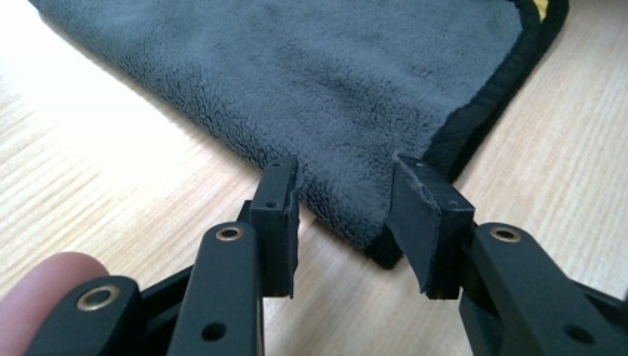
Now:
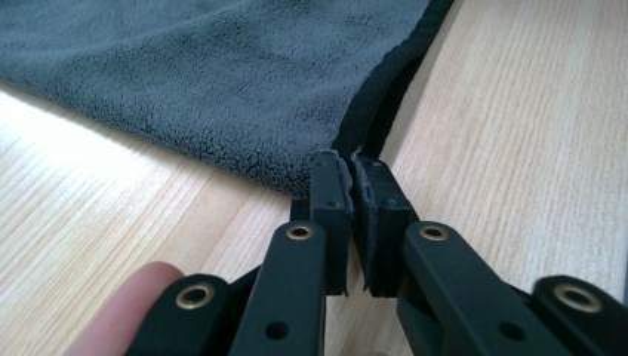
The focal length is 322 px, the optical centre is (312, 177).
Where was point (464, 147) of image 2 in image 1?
[546, 203]
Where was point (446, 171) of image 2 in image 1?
[527, 223]
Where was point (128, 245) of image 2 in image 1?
[192, 228]
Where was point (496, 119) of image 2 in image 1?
[582, 182]
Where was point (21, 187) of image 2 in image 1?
[90, 146]
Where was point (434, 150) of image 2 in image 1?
[516, 200]
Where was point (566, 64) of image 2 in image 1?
out of view
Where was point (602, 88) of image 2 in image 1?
out of view
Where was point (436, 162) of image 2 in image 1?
[517, 212]
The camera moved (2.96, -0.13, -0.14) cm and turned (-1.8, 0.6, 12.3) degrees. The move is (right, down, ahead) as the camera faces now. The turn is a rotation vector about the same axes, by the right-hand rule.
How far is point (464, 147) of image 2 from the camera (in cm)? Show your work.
Match in image 1: (546, 203)
Lens distortion: small
With the camera's turn undone = (546, 203) rotated by (1.8, -0.6, -12.3) degrees = (540, 143)
Parallax in x = 540 − 464 = 76 px
Pixels from centre = 540 − 312 = 228 px
Depth = (focal length × move right − pixels from centre × move ahead) / parallax = (322 × 2.96 − 228 × (-0.14)) / 76 = (953.12 − (-31.92)) / 76 = 985.04 / 76 = 13.0 cm
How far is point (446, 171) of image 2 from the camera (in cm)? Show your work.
Match in image 1: (527, 223)
Lens distortion: small
With the camera's turn undone = (527, 223) rotated by (1.8, -0.6, -12.3) degrees = (526, 167)
Parallax in x = 526 − 446 = 80 px
Pixels from centre = 526 − 312 = 214 px
Depth = (focal length × move right − pixels from centre × move ahead) / parallax = (322 × 2.96 − 214 × (-0.14)) / 80 = (953.12 − (-29.96)) / 80 = 983.08 / 80 = 12.3 cm
